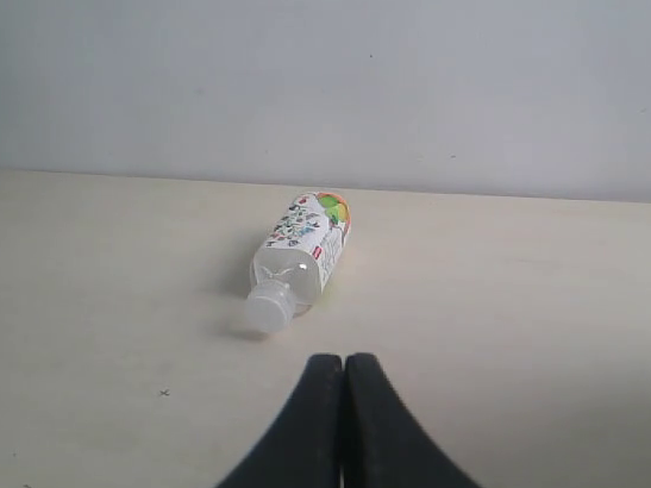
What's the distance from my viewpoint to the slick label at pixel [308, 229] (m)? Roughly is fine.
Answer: 0.54 m.
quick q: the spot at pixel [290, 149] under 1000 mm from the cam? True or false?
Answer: True.
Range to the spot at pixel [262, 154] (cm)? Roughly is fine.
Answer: 78 cm.
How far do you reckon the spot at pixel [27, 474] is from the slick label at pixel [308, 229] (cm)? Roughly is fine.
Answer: 28 cm.
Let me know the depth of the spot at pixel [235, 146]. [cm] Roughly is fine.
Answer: 79 cm.
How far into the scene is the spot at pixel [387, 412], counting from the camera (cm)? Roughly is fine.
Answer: 9 cm.
